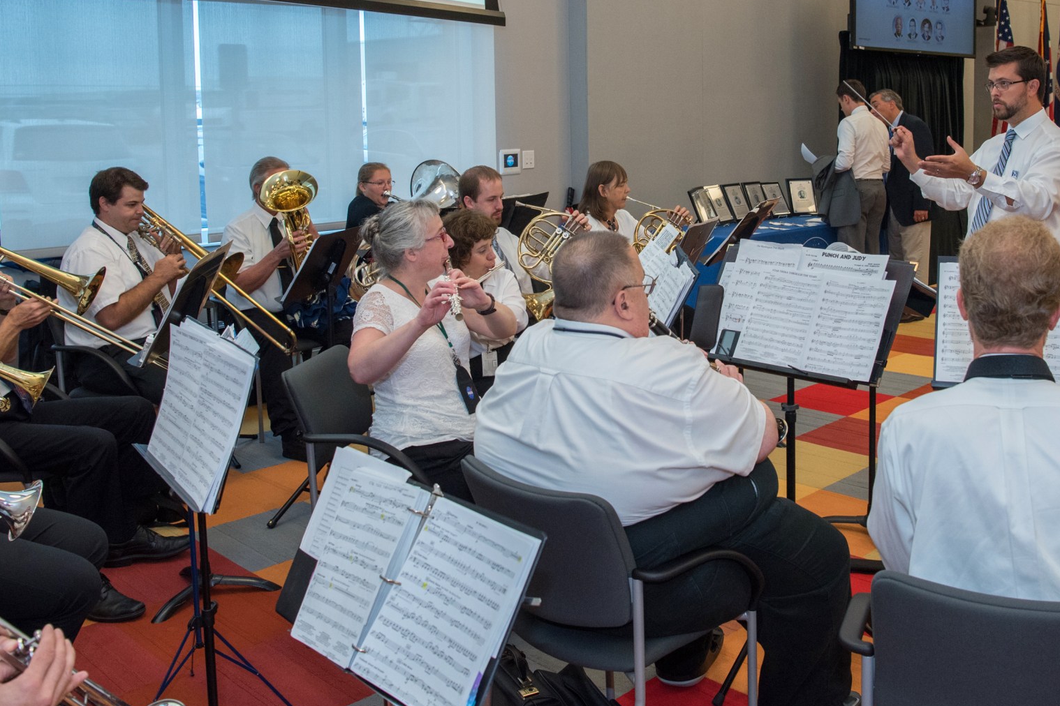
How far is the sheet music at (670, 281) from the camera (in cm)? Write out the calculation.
Endpoints: (667, 223), (666, 326)
Real span ~ 37.4 cm
Apparent span = sqrt((667 - 666)**2 + (326 - 223)**2) = 103 px
Focal length ~ 960 px
Distance = focal length * real span / apparent span = 960 * 37.4 / 103 = 348.6 cm
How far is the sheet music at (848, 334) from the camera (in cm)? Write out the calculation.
Endpoints: (862, 277), (835, 377)
Real span ~ 31.0 cm
Apparent span = sqrt((862 - 835)**2 + (377 - 277)**2) = 104 px
Distance = focal length * real span / apparent span = 960 * 31.0 / 104 = 286.2 cm
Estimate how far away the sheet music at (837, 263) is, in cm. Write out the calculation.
Endpoints: (800, 260), (885, 268)
Real span ~ 26.3 cm
Apparent span = sqrt((885 - 800)**2 + (268 - 260)**2) = 85 px
Distance = focal length * real span / apparent span = 960 * 26.3 / 85 = 297.0 cm
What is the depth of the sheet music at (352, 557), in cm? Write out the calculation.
Endpoints: (388, 463), (311, 648)
Real span ~ 35.7 cm
Apparent span = sqrt((388 - 311)**2 + (648 - 463)**2) = 200 px
Distance = focal length * real span / apparent span = 960 * 35.7 / 200 = 171.4 cm
